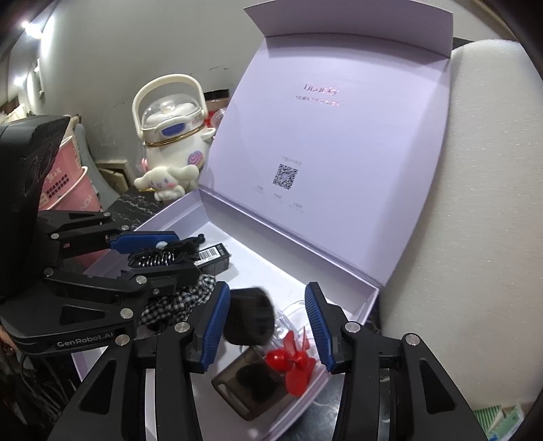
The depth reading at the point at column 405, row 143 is 0.120 m.
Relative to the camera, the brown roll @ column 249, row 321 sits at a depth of 0.126 m.
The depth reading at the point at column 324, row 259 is 0.158 m.
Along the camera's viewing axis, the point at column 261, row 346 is 0.133 m out.
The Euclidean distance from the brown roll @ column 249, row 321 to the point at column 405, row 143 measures 0.166 m.
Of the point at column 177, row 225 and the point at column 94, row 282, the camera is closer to the point at column 94, row 282.
